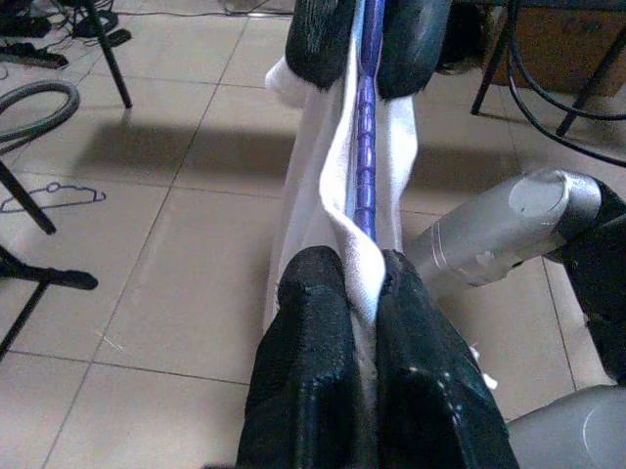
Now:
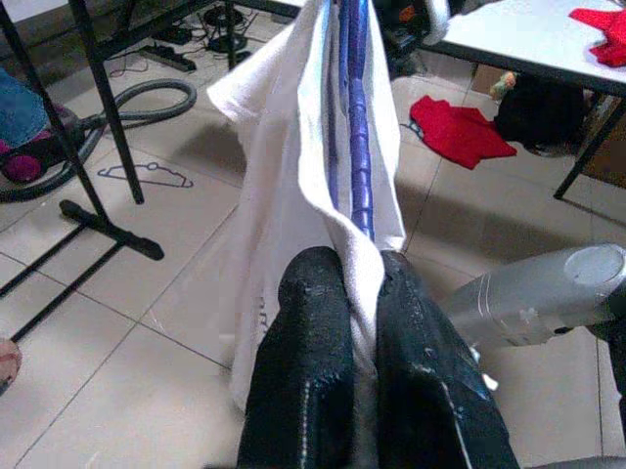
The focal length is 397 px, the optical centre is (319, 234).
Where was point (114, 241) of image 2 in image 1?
[36, 283]
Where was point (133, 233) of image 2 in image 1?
[54, 268]
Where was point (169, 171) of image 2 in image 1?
[75, 188]
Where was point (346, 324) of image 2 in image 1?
on the gripper
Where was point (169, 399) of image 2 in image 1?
[152, 428]
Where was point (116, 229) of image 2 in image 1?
[33, 269]
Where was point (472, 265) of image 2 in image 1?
[412, 200]
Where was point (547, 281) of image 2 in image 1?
[495, 221]
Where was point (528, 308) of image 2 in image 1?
[484, 252]
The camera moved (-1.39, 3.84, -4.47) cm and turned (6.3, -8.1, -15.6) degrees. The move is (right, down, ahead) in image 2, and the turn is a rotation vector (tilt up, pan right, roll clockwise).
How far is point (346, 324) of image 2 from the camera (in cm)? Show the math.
Same point in image 1: it moves with the camera, so can't triangulate
Depth ≈ 6.5 cm
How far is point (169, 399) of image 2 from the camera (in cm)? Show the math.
Same point in image 1: (152, 428)
Lens distortion: small
Without the rotation = (152, 428) rotated by (-6.3, 8.1, 15.6) degrees = (157, 426)
Shift in y = 426 - 399 = 27 px
Pixels from centre = 426 - 234 = 192 px
Depth = (focal length · move down - pixels from centre · move ahead) / shift = (397 · 3.84 - 192 · (-4.47)) / 27 = (1524.48 - (-858.24)) / 27 = 2382.72 / 27 = 88.2 cm
